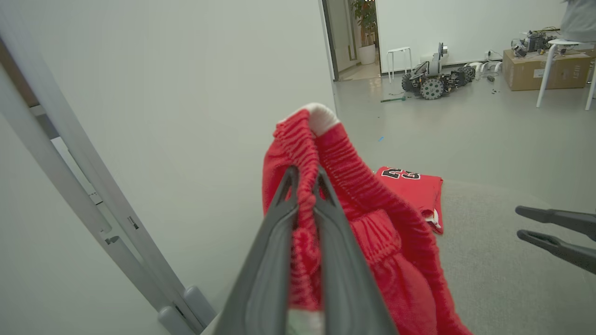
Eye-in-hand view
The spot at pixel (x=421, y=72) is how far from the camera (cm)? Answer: Its depth is about 249.7 cm.
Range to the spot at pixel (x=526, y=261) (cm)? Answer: Close to 35.6 cm.
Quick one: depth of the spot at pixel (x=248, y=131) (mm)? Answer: Looks like 708 mm.
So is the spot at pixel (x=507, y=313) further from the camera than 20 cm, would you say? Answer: yes
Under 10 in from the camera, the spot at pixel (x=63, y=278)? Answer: no
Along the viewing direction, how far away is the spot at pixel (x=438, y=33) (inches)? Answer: Looks like 121.3 in.
